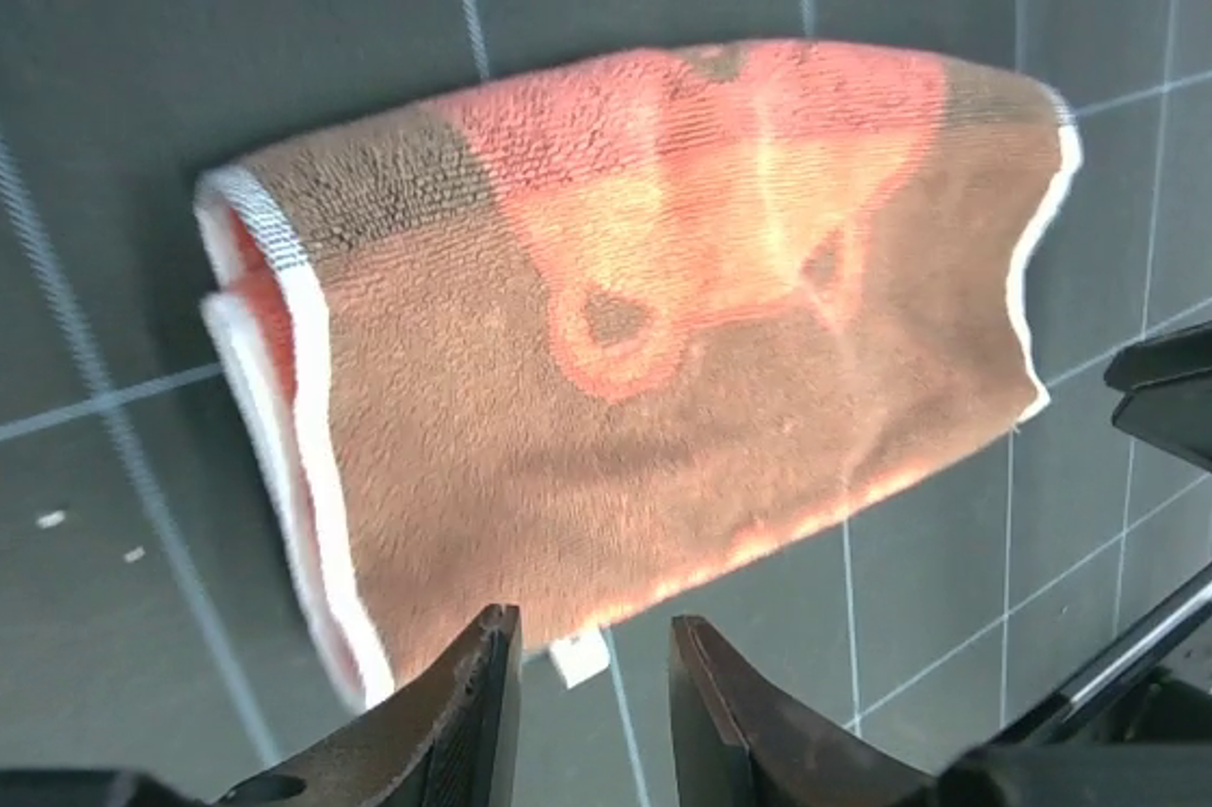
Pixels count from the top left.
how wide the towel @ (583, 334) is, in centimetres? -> 14.0 centimetres.
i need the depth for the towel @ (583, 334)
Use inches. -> 8.4 inches.
